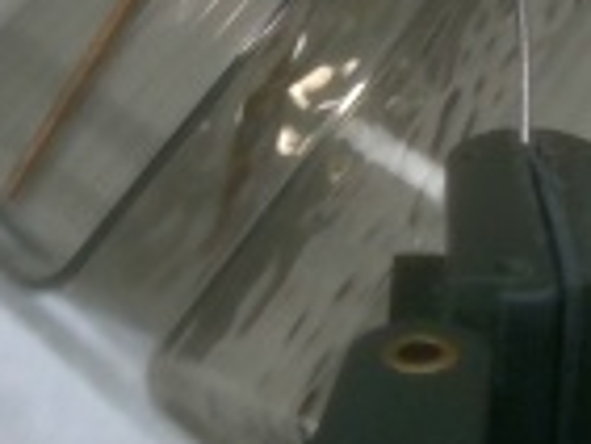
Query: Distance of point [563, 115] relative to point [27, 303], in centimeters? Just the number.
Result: 17.4
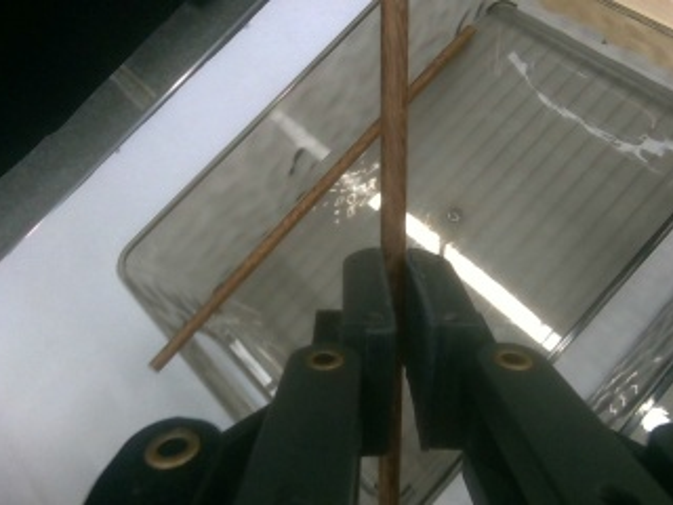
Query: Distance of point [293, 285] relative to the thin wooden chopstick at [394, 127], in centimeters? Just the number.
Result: 17.5
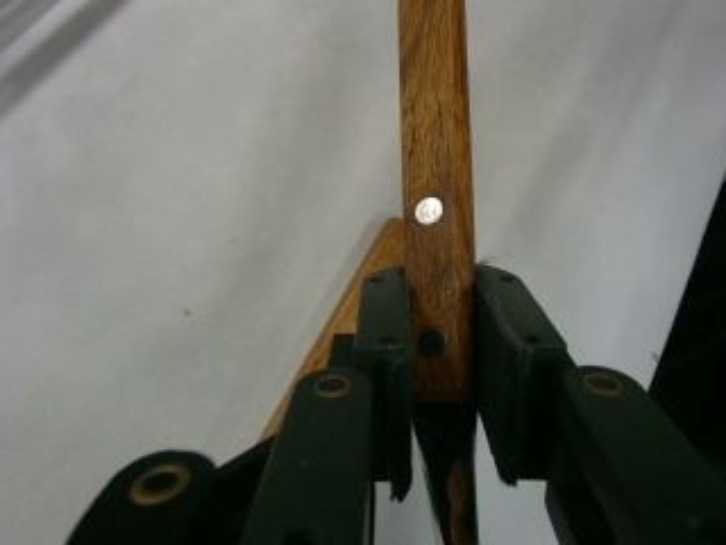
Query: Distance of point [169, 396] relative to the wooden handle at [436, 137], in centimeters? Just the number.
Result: 9.6
